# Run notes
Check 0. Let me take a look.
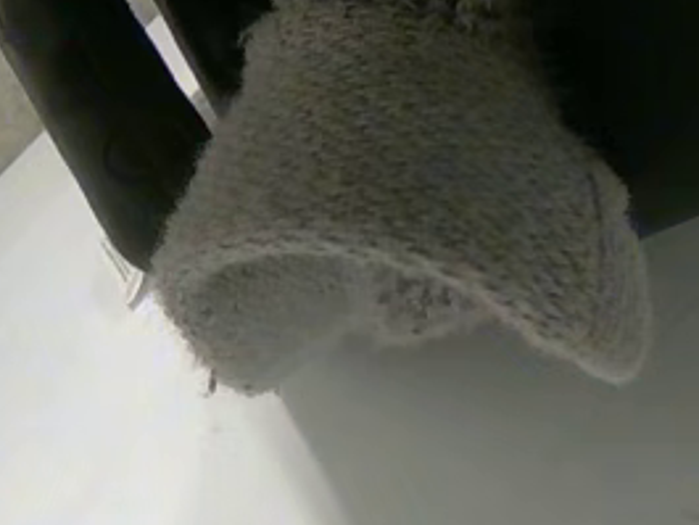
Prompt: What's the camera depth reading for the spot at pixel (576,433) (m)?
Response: 0.17

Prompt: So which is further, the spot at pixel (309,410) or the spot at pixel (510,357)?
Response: spot at pixel (309,410)

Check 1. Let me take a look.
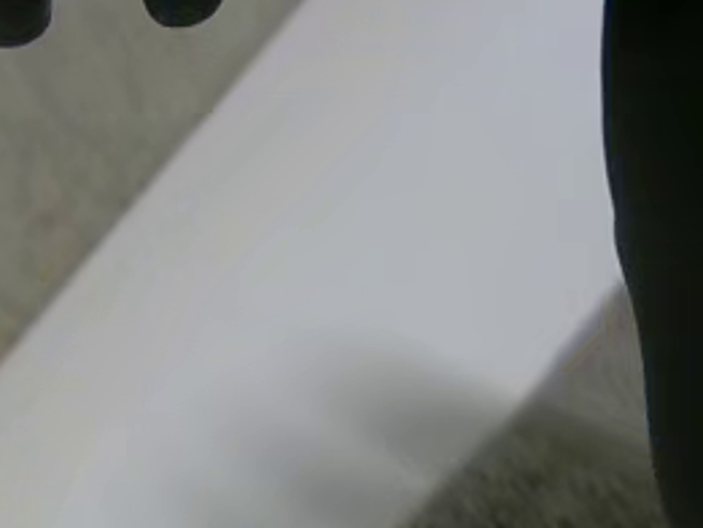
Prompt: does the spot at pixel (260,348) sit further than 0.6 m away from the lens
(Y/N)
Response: N

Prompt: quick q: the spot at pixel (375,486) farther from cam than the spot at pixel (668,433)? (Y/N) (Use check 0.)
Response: Y

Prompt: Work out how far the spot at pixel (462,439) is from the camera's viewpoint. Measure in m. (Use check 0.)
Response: 0.19

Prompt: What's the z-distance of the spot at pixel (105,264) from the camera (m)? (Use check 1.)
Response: 0.53

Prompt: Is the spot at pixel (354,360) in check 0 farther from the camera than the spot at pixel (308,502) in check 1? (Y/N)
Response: N

